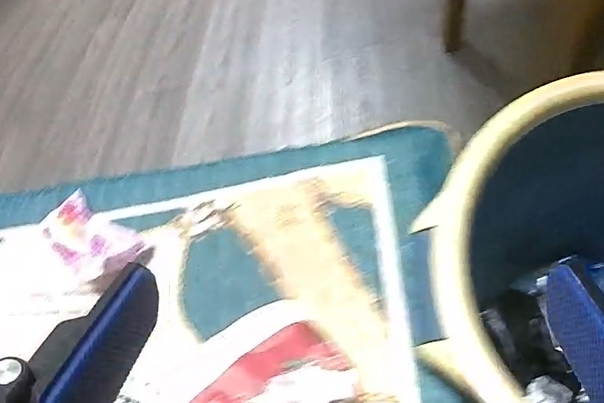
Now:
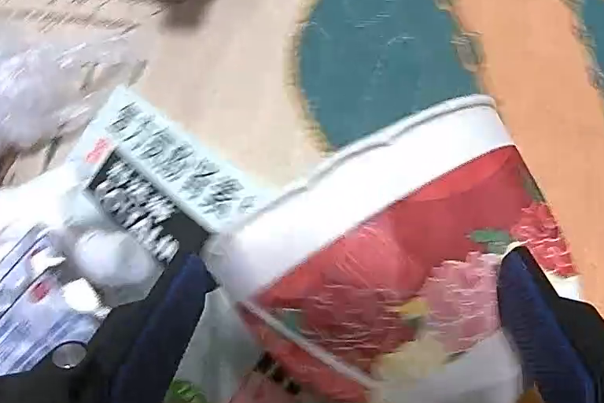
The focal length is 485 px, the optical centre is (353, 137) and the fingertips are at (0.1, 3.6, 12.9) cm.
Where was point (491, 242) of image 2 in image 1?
[297, 364]
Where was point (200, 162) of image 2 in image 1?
[145, 377]
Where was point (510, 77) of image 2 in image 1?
[297, 280]
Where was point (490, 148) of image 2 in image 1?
[288, 323]
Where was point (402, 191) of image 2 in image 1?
[243, 352]
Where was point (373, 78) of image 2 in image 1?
[224, 305]
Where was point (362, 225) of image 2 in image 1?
[225, 371]
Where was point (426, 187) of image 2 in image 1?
[256, 347]
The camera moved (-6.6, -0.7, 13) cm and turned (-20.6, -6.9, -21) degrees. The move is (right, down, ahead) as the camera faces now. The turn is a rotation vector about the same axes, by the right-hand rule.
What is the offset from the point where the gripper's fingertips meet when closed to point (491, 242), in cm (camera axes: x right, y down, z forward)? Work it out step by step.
Match in image 1: (297, 364)
Lens distortion: too large to triangulate
Depth by eye ≈ 11.3 cm
Right of the camera ≈ 3.4 cm
Down from the camera ≈ 2.6 cm
From the fingertips = (right, down, depth) - fingertips = (3.4, 2.6, 11.3) - (0.1, 3.6, 12.9) = (3.3, -1.0, -1.6) cm
Between the fingers? maybe
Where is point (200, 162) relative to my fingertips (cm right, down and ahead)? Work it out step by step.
Match in image 1: (145, 377)
Lens distortion: too large to triangulate
Depth by eye ≈ 14.9 cm
Right of the camera ≈ -4.9 cm
Down from the camera ≈ 0.8 cm
From the fingertips = (right, down, depth) - fingertips = (-4.9, 0.8, 14.9) - (0.1, 3.6, 12.9) = (-5.0, -2.8, 2.0) cm
Between the fingers? no
